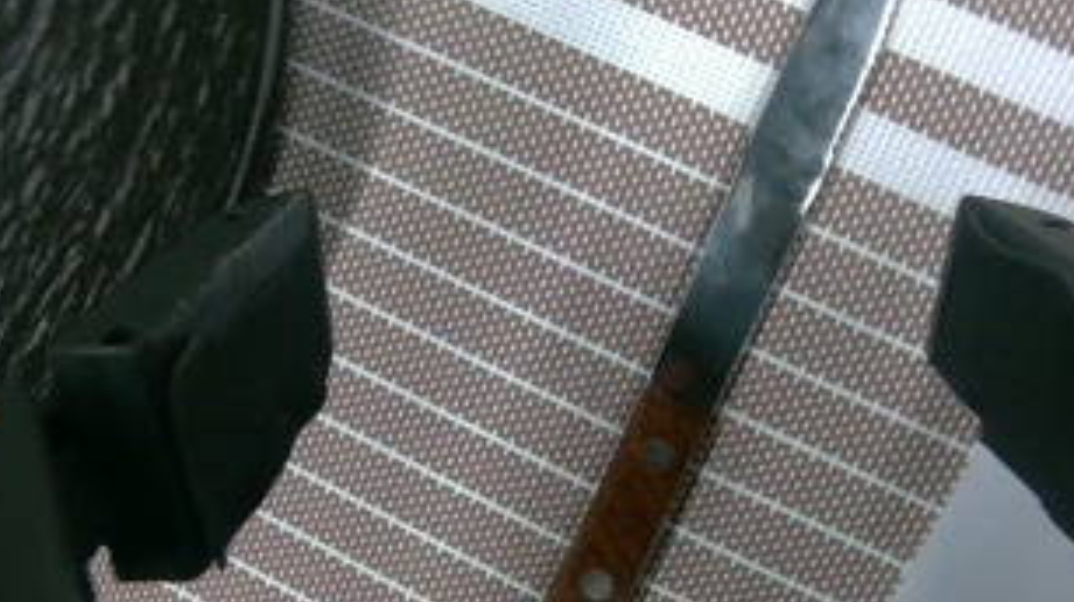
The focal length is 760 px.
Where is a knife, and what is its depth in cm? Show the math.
Pixel: (746, 250)
Edge pixels: (701, 262), (772, 293)
Size in pixels = sqrt((772 - 701)^2 + (293 - 262)^2) = 77 px
True size: about 1.4 cm
Depth = focal length * true size / size in pixels = 760 * 1.4 / 77 = 13.8 cm
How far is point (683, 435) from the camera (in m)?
0.14
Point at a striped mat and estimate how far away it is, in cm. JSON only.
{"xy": [537, 162], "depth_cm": 14.6}
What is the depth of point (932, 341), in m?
0.10
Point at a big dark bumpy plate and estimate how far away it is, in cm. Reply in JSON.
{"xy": [29, 92], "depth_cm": 14.6}
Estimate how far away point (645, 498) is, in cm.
14.6
